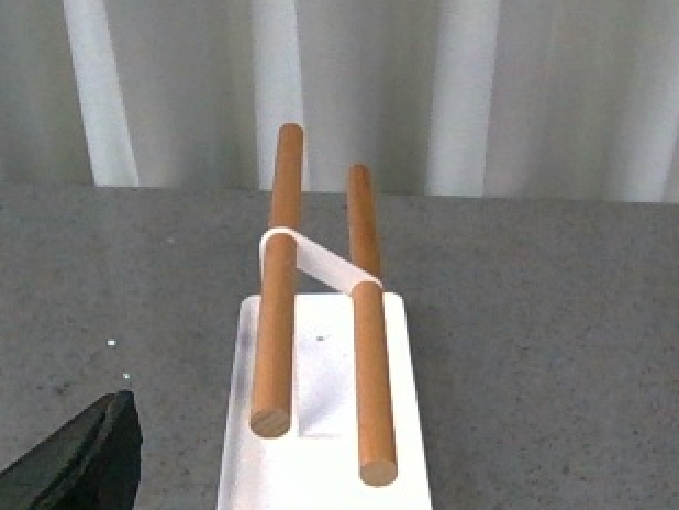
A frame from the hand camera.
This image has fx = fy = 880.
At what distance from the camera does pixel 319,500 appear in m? It's about 0.448m away.
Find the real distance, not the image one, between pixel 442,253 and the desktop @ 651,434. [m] Estimated: 0.224m.
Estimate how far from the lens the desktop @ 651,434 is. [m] Looks like 0.490m.
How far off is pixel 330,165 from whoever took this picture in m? Looks like 0.739m.
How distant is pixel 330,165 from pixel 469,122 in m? Just about 0.122m.
